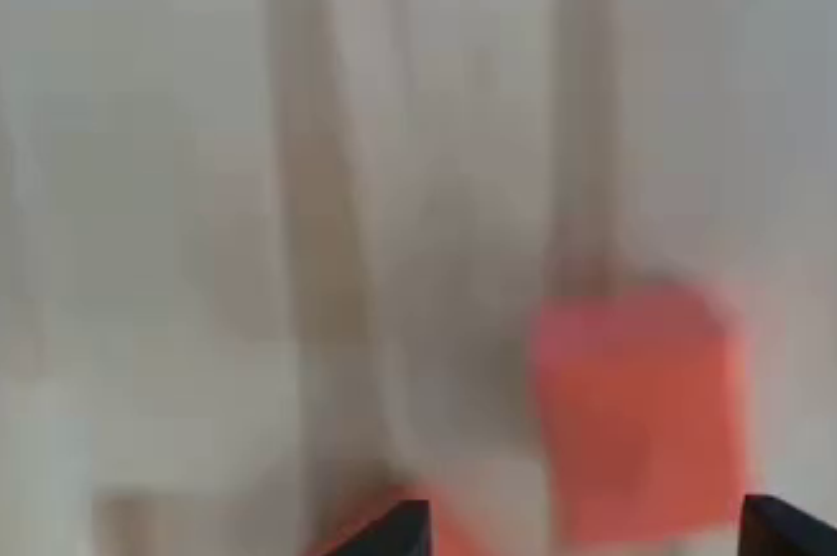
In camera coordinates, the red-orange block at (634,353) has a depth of 12.0 centimetres.
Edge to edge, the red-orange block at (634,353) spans 3.0 centimetres.
